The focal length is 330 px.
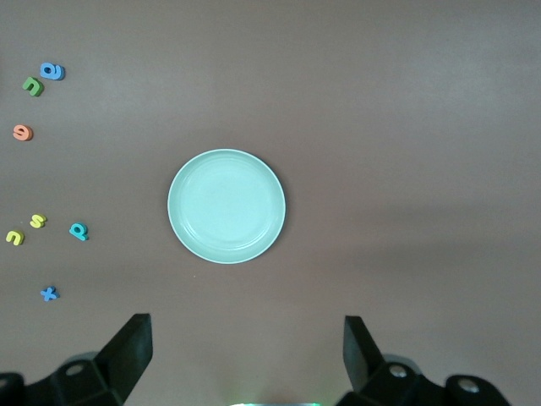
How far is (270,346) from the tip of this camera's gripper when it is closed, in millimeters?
519

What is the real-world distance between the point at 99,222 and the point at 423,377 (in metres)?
0.60

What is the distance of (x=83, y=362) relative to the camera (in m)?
0.11

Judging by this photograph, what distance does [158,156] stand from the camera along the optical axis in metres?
0.56

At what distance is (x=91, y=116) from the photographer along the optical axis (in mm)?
551

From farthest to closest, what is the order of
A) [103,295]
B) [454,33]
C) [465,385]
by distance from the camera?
[103,295]
[454,33]
[465,385]

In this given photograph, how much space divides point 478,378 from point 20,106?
2.299 ft

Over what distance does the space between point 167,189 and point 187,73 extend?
199 millimetres

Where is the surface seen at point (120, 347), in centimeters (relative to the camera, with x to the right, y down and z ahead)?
(-5.6, 5.3, 12.0)

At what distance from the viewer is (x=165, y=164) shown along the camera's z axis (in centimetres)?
56.6

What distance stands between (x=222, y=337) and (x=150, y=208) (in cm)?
28.5

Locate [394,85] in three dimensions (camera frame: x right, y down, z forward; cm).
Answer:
(19.9, -19.5, 53.3)

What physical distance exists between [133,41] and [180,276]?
40.9 cm

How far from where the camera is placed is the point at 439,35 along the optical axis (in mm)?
516

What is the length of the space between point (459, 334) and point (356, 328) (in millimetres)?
621

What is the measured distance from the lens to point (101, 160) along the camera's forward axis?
1.858ft

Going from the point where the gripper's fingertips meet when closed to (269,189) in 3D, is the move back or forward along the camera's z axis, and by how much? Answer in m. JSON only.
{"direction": "forward", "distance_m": 0.397}

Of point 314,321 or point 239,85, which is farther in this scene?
point 314,321

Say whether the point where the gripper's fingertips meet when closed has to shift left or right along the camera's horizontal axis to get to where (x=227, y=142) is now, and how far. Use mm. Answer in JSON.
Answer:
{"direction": "left", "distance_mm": 65}

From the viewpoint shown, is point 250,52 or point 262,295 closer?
point 250,52

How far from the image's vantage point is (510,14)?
0.51 m

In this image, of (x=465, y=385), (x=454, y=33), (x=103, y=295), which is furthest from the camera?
(x=103, y=295)

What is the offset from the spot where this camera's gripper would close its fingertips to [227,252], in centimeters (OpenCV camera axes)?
(-7.0, 2.7, 42.3)

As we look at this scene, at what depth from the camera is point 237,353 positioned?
0.64m

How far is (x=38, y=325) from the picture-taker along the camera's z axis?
24.99 inches

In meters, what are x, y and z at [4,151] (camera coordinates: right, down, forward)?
(-0.467, -0.092, 0.565)
